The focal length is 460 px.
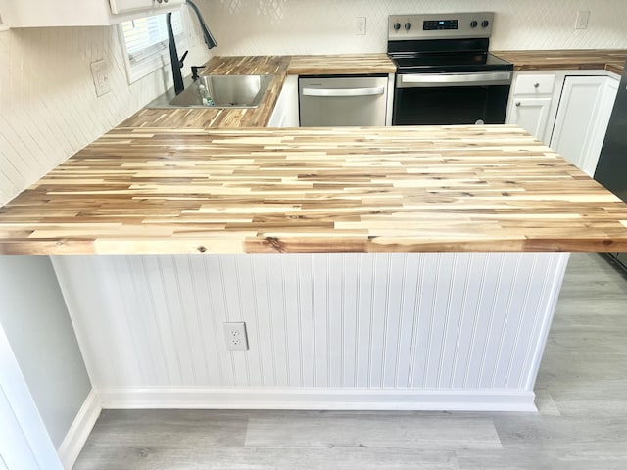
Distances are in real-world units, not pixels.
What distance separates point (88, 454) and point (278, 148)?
4.08 feet

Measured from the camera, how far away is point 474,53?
3514mm

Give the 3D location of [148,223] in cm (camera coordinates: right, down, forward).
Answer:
(-38, -3, 108)

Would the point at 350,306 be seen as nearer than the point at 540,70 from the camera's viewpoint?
Yes

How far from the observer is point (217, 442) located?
165cm

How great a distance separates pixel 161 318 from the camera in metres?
1.58

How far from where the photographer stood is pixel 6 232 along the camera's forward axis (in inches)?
42.4

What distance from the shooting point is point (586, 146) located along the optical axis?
3326 millimetres

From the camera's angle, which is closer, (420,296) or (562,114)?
(420,296)

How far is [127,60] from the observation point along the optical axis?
198cm

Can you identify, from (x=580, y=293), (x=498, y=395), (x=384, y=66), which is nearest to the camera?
(x=498, y=395)

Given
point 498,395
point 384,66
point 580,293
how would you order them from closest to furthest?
point 498,395 → point 580,293 → point 384,66

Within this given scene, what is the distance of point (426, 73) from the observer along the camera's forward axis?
117 inches

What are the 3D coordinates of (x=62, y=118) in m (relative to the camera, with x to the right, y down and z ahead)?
(-0.82, -0.38, 1.52)

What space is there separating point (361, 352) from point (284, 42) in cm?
273

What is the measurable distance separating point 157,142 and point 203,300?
594 mm

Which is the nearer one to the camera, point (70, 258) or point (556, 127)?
point (70, 258)

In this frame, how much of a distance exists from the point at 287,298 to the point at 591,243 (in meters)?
0.89

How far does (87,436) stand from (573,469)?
1.67 meters

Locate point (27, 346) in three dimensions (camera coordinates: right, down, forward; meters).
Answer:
(-0.83, 0.32, 1.35)

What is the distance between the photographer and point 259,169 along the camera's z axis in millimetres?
1382

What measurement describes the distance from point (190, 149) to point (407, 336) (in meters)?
0.98

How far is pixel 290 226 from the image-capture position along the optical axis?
105 cm
